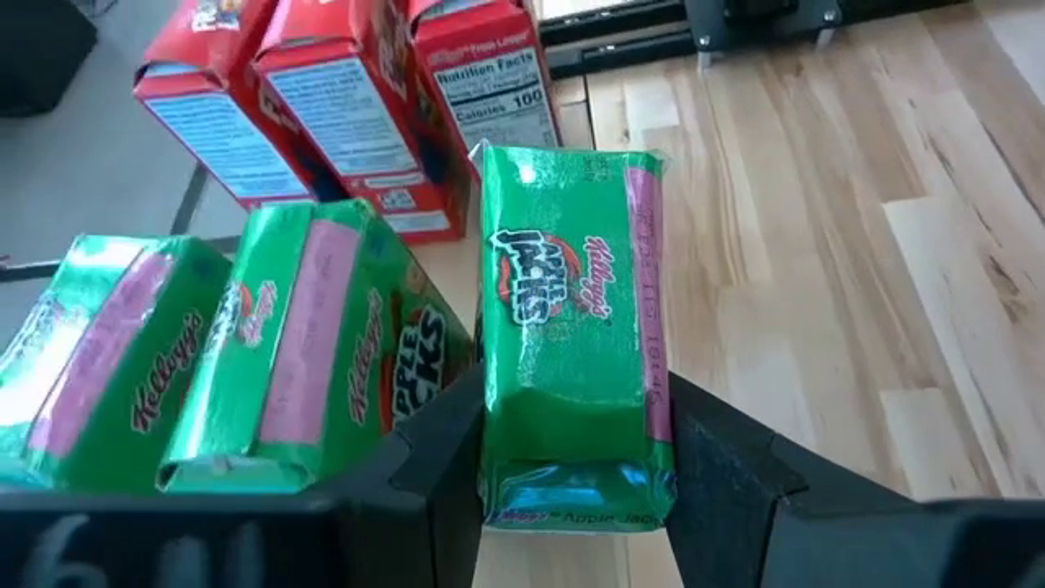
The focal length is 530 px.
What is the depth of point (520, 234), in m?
0.097
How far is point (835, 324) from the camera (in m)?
0.362
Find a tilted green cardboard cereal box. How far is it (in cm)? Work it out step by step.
Pixel: (575, 334)
Endpoints: (571, 149), (578, 533)
Apparent span = sqrt((578 - 571)**2 + (533 - 149)**2) = 384 px
True span ~ 7.0 cm
Depth = focal length * true span / apparent span = 530 * 7.0 / 384 = 9.7 cm
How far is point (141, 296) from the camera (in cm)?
13.9
